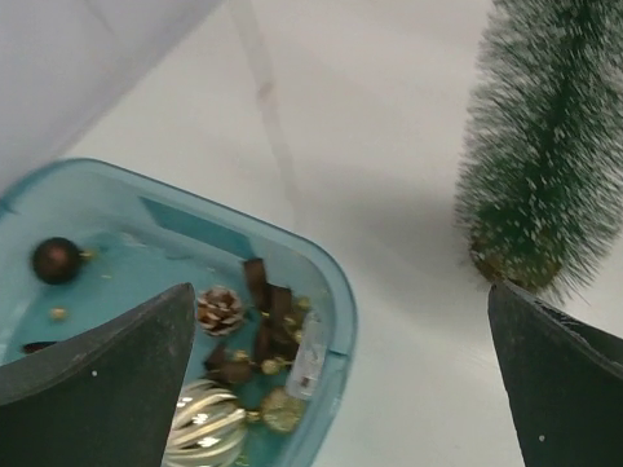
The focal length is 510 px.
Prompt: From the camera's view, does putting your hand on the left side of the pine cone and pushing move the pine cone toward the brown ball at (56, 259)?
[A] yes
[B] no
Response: [B] no

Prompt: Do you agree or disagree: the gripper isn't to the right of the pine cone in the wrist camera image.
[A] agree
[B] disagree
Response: [B] disagree

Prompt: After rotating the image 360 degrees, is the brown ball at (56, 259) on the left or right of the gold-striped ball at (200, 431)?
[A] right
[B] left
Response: [B] left

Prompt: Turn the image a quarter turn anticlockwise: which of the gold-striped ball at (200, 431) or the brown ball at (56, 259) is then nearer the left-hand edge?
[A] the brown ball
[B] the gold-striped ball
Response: [A] the brown ball

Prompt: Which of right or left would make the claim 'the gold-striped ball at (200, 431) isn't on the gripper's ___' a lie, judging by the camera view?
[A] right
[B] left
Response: [B] left

